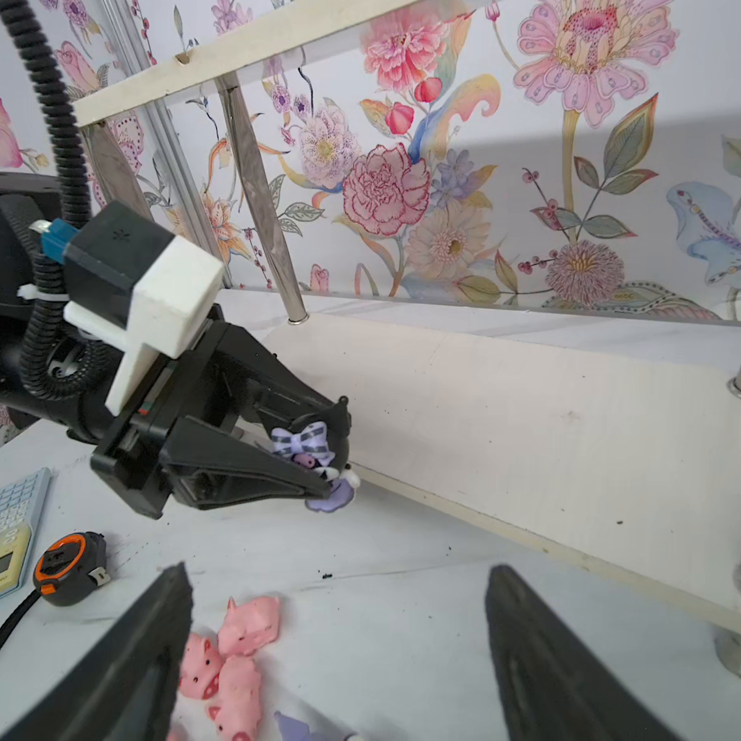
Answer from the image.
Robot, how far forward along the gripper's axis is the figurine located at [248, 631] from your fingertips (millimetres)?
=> Around 121 millimetres to go.
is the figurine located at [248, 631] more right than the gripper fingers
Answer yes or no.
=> no
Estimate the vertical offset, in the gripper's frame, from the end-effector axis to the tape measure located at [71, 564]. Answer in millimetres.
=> It's 243 millimetres down.
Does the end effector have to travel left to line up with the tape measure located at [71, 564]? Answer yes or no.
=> yes
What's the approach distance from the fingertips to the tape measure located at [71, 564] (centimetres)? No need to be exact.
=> 19 centimetres ahead.
